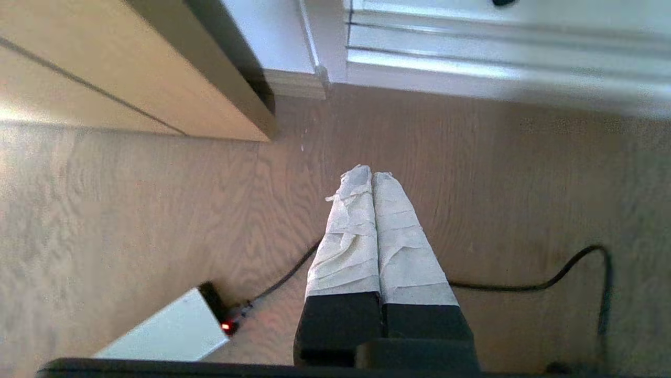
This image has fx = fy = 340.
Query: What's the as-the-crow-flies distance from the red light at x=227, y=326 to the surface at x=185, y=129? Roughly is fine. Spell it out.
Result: thirty-two centimetres
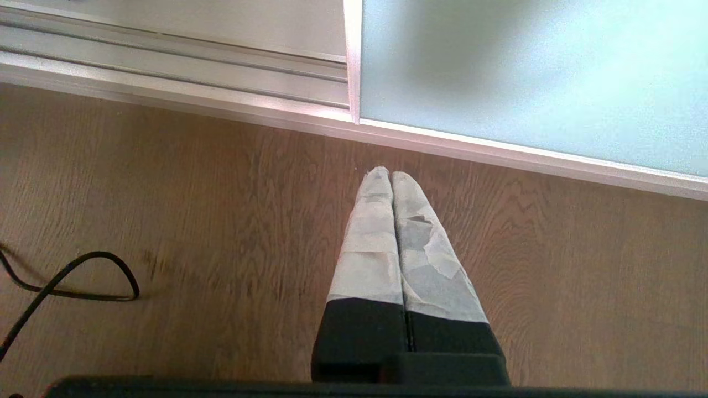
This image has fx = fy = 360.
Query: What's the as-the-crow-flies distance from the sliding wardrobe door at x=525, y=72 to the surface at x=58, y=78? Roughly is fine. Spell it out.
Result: sixty-eight centimetres
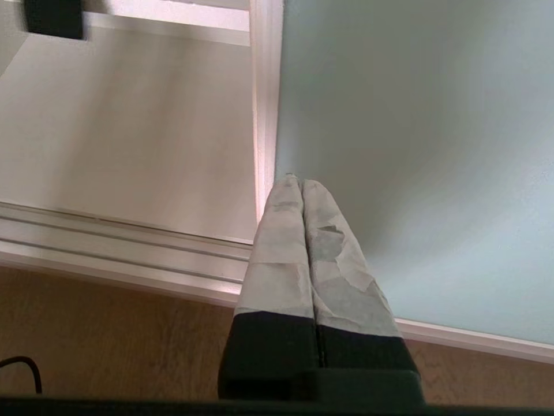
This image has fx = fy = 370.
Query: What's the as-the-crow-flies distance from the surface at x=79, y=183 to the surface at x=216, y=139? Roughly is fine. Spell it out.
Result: twenty-seven centimetres
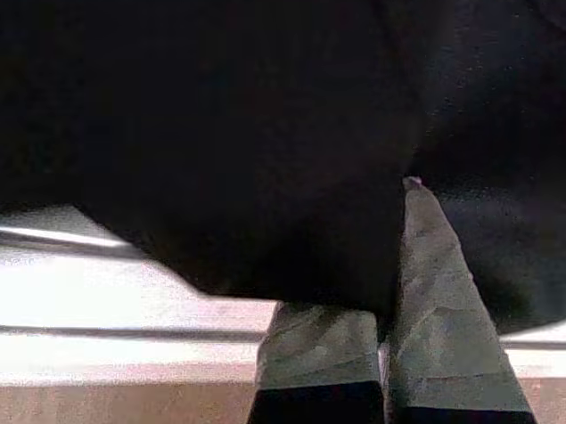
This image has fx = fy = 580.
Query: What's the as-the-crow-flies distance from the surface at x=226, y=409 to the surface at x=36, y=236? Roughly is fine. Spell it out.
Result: nineteen centimetres
